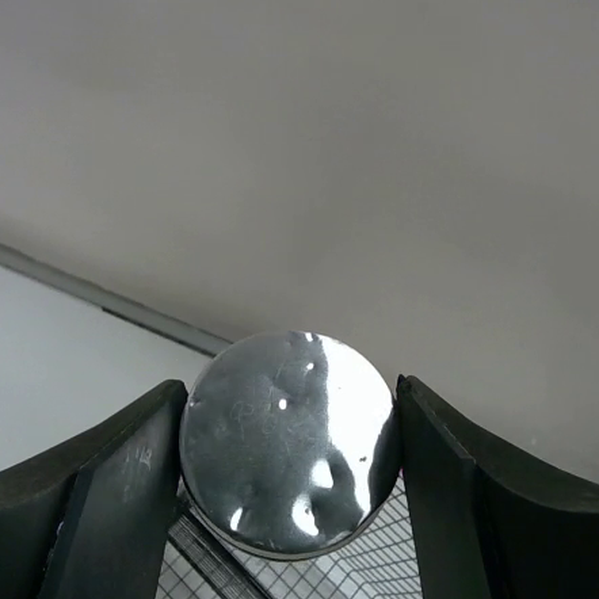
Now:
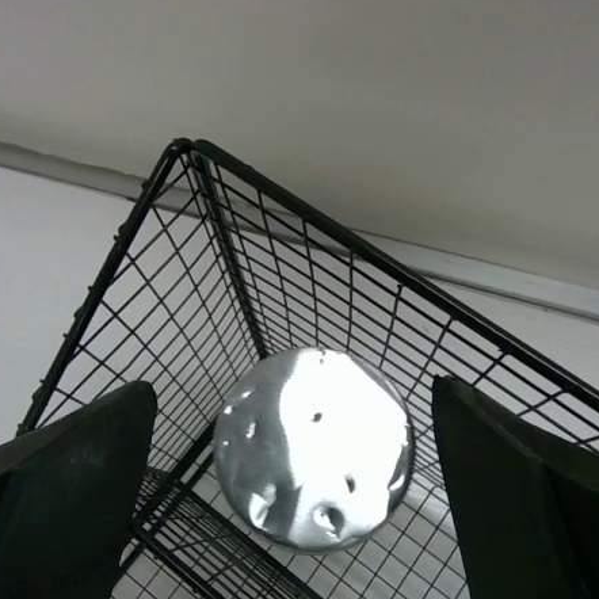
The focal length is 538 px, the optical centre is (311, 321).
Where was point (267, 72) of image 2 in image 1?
[248, 262]
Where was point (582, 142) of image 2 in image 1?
[436, 345]
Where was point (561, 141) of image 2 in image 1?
[425, 342]
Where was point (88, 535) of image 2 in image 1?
on the gripper
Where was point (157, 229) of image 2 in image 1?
[128, 340]
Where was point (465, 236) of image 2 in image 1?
hidden
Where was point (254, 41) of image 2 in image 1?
[245, 246]
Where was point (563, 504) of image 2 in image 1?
on the gripper
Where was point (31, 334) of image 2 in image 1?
[12, 413]
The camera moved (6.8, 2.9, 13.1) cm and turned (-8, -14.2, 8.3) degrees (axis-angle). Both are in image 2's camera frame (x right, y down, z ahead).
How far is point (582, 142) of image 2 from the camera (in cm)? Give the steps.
In image 1: (436, 345)
Lens distortion: small
Corrected for the turn = (436, 345) rotated by (8, 14.2, -8.3) degrees = (586, 238)
Parallax in y = 238 - 142 = 96 px
Pixels from centre = 238 - 321 = -83 px
Depth = (focal length × move down - pixels from centre × move ahead) / parallax = (538 × 2.9 - (-83) × 13.1) / 96 = (1560.2 - (-1087.3)) / 96 = 2647.5 / 96 = 27.6 cm
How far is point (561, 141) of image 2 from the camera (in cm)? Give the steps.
In image 1: (425, 342)
Lens distortion: small
Corrected for the turn = (425, 342) rotated by (8, 14.2, -8.3) degrees = (573, 236)
Parallax in y = 236 - 141 = 95 px
Pixels from centre = 236 - 321 = -85 px
Depth = (focal length × move down - pixels from centre × move ahead) / parallax = (538 × 2.9 - (-85) × 13.1) / 95 = (1560.2 - (-1113.5)) / 95 = 2673.7 / 95 = 28.1 cm
